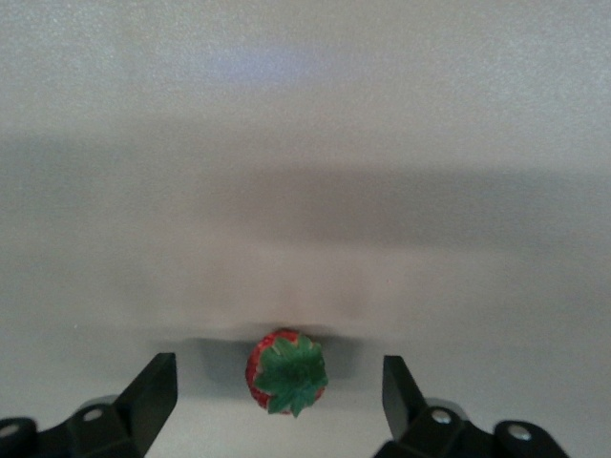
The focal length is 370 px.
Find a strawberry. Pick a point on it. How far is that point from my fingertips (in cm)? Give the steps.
Where the fingertips would meet: pixel (283, 364), depth ≈ 16.4 cm
Strawberry: pixel (287, 381), depth ≈ 13.7 cm
Forward = object depth - fingertip depth = 13.7 - 16.4 = -2.7 cm
Right of the fingertips ≈ 0.3 cm
Down from the fingertips ≈ -0.4 cm
Straight-line distance = √(forward² + right² + down²) = √((-2.7)² + 0.3² + (-0.4)²) = 2.7 cm
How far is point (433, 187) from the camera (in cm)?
13.9
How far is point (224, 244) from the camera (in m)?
0.14
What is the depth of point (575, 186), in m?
0.14
